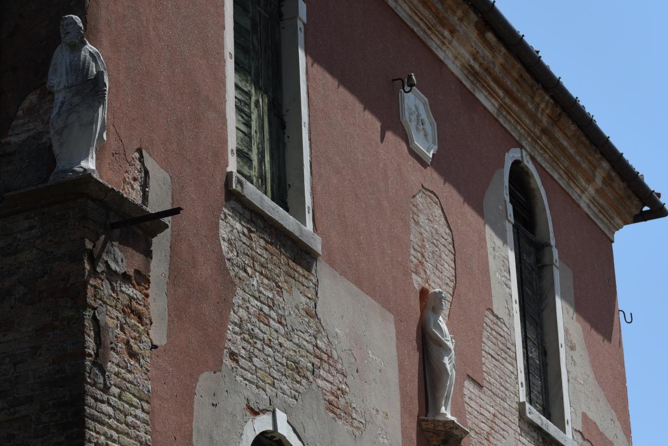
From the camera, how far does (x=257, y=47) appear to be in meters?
12.9

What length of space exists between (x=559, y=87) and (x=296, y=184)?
5.19m

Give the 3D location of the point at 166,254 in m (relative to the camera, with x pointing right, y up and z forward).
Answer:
(-0.95, -0.18, 11.00)

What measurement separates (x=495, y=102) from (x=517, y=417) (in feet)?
9.55

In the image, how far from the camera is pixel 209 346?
1123 cm

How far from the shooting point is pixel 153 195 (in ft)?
36.2

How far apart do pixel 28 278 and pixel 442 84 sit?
20.9ft

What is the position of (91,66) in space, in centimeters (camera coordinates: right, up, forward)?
(-132, 85, 1051)

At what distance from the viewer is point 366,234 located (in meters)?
13.6

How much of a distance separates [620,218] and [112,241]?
9923 millimetres

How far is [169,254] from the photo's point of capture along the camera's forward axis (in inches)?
435

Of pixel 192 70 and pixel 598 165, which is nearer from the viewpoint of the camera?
pixel 192 70

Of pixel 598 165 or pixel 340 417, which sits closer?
pixel 340 417

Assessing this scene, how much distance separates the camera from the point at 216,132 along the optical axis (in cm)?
1189

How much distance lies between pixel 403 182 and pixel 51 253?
191 inches

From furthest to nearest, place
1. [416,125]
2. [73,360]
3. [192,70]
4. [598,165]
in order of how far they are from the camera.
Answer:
[598,165], [416,125], [192,70], [73,360]

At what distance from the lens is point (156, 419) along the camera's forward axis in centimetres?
1054

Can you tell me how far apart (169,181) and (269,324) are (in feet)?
4.22

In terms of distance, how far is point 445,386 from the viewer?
46.4 feet

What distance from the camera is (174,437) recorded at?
35.0 feet

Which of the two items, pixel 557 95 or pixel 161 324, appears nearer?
pixel 161 324

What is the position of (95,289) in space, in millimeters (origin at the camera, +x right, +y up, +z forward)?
(-1249, -349, 10133)

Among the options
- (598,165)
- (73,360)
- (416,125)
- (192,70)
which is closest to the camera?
(73,360)
